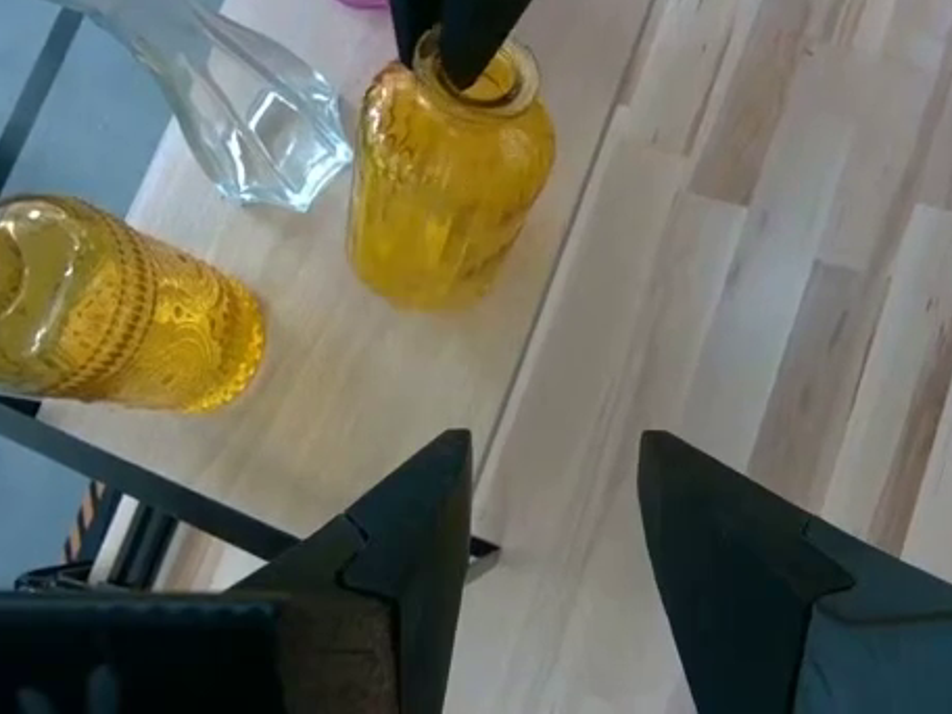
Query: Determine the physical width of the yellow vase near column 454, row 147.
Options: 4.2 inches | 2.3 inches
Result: 2.3 inches
